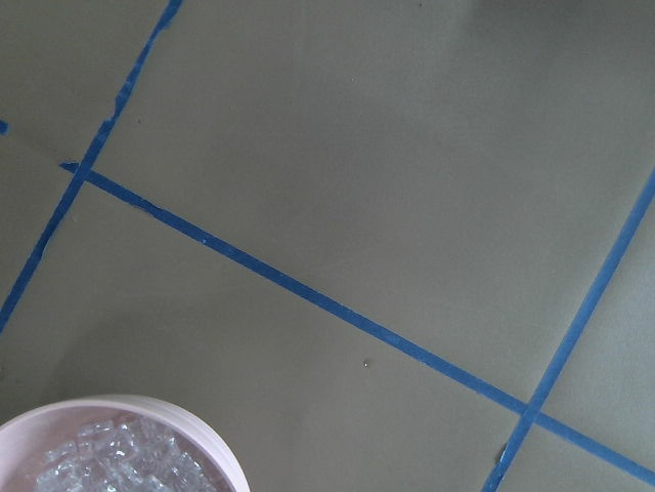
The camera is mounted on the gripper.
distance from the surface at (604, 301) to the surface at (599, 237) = 5.0cm
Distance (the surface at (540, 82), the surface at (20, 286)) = 44.3cm
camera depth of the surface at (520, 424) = 36.7cm
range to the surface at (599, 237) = 36.7cm
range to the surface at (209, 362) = 37.3cm
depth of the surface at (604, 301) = 36.7cm
